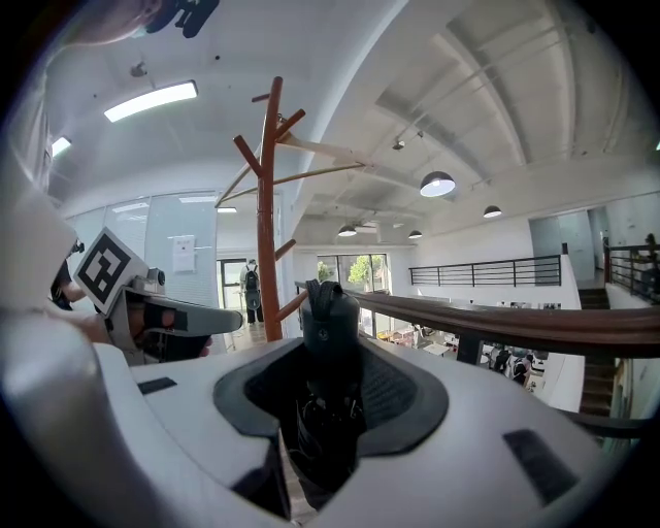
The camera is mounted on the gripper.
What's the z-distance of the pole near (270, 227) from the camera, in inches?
About 11 inches.
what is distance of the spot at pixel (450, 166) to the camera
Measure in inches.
About 122 inches.
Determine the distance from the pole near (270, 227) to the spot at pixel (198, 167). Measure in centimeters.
About 280 centimeters.
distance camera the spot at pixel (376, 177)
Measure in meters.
About 3.46 meters.
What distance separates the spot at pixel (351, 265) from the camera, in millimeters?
About 6513 millimeters.
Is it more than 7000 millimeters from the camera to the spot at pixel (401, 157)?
No.
